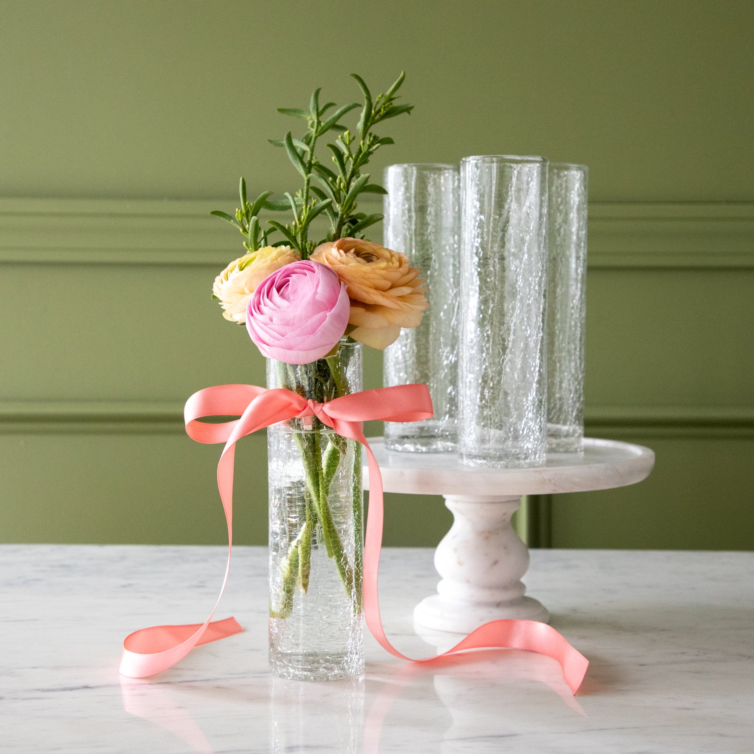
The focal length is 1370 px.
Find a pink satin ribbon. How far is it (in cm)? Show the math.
Position in the image: (350, 426)
Edge pixels: (188, 434), (587, 663)
Size in the image = sqrt((587 - 188)**2 + (663 - 434)**2) = 460 px
Actual size ~ 23.8 cm
Depth = focal length * actual size / size in the image = 1370 * 23.8 / 460 = 70.9 cm
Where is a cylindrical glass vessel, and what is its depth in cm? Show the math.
Position in the image: (315, 528)
Edge pixels: (315, 362), (315, 678)
Size in the image = 678 - 362 = 316 px
Actual size ~ 16.0 cm
Depth = focal length * actual size / size in the image = 1370 * 16.0 / 316 = 69.4 cm
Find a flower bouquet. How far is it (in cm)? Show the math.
Position in the image: (316, 367)
Edge pixels: (307, 675), (316, 91)
Size in the image = sqrt((316 - 307)**2 + (675 - 91)**2) = 584 px
Actual size ~ 29.4 cm
Depth = focal length * actual size / size in the image = 1370 * 29.4 / 584 = 69.0 cm
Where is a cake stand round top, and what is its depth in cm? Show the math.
Position in the image: (515, 480)
Edge pixels: (366, 476), (653, 464)
Size in the image = sqrt((653 - 366)**2 + (476 - 464)**2) = 287 px
Actual size ~ 15.4 cm
Depth = focal length * actual size / size in the image = 1370 * 15.4 / 287 = 73.5 cm
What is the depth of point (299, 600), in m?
0.691
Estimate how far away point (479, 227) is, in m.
0.752
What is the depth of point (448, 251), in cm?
81.8
